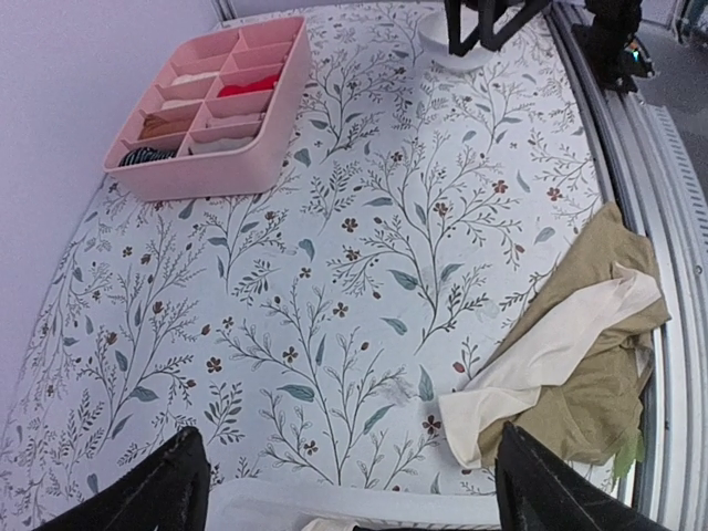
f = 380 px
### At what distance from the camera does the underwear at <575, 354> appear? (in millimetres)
282 mm

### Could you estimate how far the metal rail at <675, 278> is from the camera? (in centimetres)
29.6 cm

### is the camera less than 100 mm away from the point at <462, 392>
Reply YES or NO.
NO

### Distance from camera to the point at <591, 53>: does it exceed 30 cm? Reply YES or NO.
YES

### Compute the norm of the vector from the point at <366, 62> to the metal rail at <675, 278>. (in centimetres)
51.0 cm

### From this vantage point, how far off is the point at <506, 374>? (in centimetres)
27.8 cm

